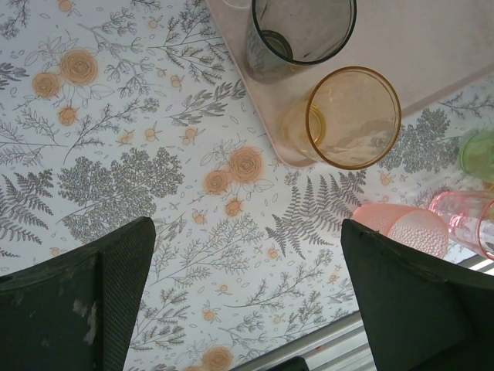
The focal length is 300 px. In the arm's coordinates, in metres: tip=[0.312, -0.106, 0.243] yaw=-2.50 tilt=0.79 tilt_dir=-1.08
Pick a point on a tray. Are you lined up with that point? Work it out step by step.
Tray: at (431, 46)
Going straight down, the gripper lands at: (220, 185)
Offset right in the image ~ 0.278 m
Offset up in the image ~ 0.180 m
Image right, in the arm's axes = (cos(yaw), sin(yaw)) = (cos(-2.50), sin(-2.50)) = (-0.801, -0.598)
Image up, in the arm's axes = (-sin(yaw), cos(yaw)) = (0.598, -0.801)
Move = offset right * image right + offset up * image up = 0.278 * (-0.801, -0.598) + 0.180 * (0.598, -0.801) = (-0.115, -0.310) m
New position = tip + move = (0.312, -0.106) + (-0.115, -0.310) = (0.197, -0.416) m
Distance to move = sqrt((-0.115)**2 + (-0.310)**2) = 0.331 m
Lined up (within 0.02 m)? 0.331 >= 0.02, so no
